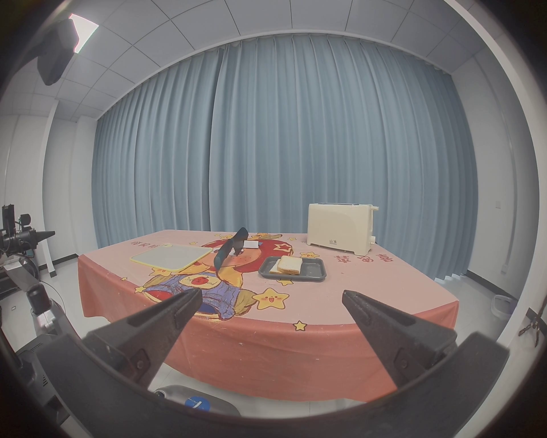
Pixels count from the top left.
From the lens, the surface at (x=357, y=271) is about 33 cm away.
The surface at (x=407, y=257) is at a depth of 115 cm.
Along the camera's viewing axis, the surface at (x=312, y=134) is 110 cm out.
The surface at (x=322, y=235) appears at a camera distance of 51 cm.
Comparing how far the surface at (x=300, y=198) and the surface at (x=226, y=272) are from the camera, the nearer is the surface at (x=226, y=272).
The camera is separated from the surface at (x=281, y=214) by 124 cm.
